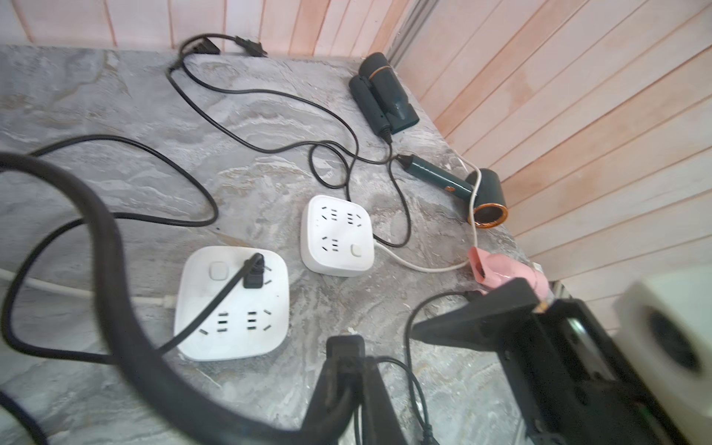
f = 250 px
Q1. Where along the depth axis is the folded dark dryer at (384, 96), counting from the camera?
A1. approx. 19.6in

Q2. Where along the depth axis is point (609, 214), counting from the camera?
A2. approx. 21.4in

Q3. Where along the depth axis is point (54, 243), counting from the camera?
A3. approx. 8.3in

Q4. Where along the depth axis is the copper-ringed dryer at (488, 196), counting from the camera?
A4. approx. 19.9in

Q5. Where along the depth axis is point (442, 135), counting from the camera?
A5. approx. 28.1in

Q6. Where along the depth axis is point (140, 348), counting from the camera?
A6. approx. 2.5in

